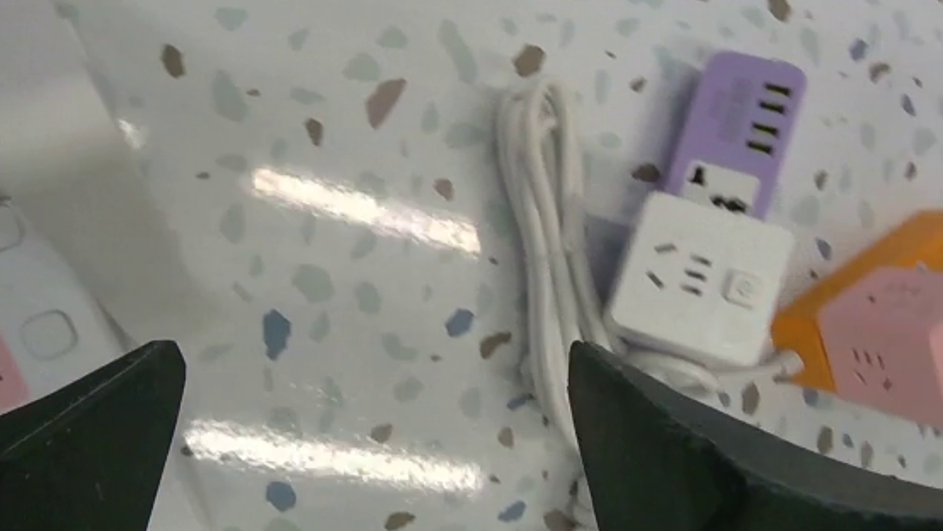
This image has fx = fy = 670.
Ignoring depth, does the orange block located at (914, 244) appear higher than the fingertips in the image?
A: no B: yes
B
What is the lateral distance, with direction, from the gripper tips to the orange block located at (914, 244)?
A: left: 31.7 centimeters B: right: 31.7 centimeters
B
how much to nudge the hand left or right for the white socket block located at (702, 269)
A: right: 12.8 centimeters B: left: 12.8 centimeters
A
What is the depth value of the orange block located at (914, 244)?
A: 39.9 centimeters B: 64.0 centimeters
A
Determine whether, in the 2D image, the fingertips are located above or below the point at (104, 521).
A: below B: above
B
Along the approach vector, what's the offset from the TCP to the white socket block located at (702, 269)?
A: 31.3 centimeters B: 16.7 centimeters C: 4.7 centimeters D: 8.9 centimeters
D
